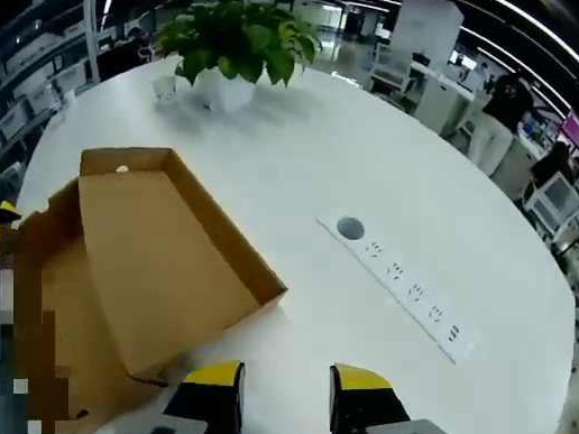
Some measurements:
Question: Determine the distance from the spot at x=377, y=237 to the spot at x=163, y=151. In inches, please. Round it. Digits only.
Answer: 14

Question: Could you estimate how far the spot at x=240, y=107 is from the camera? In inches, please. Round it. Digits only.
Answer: 22

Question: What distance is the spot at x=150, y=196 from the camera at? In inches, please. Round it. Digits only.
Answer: 11

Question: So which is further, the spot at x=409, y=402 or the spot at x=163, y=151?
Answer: spot at x=163, y=151

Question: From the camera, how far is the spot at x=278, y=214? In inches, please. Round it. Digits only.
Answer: 13

